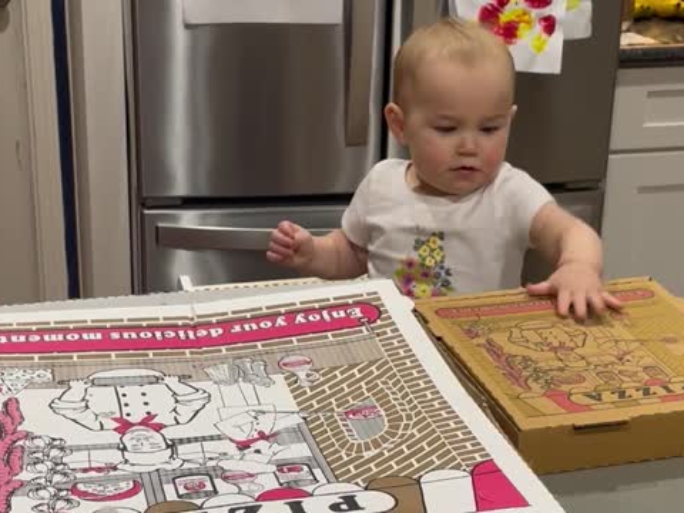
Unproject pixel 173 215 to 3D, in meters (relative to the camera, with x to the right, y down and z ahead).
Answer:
(-0.34, -0.08, 2.30)

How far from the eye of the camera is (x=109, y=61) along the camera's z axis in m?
2.30

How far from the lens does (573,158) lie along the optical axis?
2.40m

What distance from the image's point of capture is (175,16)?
7.08 ft

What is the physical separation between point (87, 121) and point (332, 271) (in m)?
1.05

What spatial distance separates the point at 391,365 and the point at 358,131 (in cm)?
151

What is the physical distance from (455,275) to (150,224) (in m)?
1.07

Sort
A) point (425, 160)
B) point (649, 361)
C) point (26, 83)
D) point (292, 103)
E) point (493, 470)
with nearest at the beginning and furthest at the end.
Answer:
1. point (493, 470)
2. point (649, 361)
3. point (425, 160)
4. point (292, 103)
5. point (26, 83)

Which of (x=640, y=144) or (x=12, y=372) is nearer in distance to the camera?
(x=12, y=372)

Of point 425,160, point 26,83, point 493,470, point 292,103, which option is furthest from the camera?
point 26,83

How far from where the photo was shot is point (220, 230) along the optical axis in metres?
2.28

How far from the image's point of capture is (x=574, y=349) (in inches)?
34.7

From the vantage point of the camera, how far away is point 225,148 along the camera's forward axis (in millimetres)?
2260

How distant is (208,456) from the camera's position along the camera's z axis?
69cm

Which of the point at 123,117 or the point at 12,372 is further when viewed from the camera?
the point at 123,117

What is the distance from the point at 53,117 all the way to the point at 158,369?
2200mm

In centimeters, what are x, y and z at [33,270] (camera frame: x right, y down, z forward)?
(-81, 4, 304)

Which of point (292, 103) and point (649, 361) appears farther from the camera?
point (292, 103)

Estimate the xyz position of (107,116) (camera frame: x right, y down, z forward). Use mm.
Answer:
(-473, -283, 2329)

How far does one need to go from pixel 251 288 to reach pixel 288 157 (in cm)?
131

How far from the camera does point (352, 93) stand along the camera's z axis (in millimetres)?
2247

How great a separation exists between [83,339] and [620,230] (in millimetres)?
1912

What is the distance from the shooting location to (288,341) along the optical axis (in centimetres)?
84
